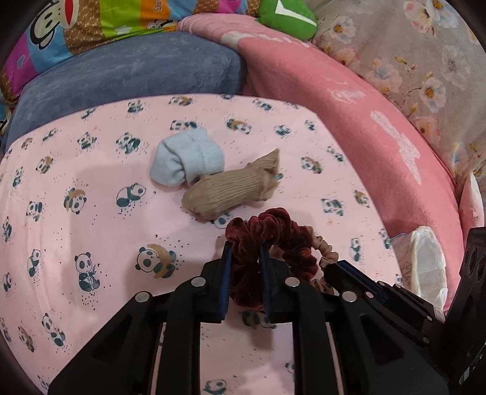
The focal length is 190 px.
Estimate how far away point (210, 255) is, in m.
0.15
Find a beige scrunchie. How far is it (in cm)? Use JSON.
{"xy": [326, 252], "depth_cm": 14.5}
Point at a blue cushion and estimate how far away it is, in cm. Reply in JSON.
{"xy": [121, 70], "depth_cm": 26.9}
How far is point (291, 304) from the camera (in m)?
0.07
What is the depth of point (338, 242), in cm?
20.0
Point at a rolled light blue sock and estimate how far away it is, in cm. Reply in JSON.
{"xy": [188, 161], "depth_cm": 14.9}
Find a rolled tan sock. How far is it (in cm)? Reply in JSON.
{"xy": [231, 188], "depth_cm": 15.1}
